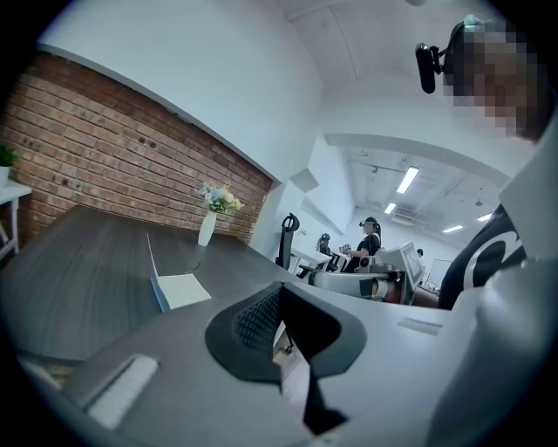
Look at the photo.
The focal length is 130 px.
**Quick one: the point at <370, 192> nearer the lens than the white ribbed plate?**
Not in this picture

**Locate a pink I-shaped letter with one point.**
Not in this picture

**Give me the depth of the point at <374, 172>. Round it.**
2.6 m

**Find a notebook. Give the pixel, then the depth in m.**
<178, 288>, 0.3 m

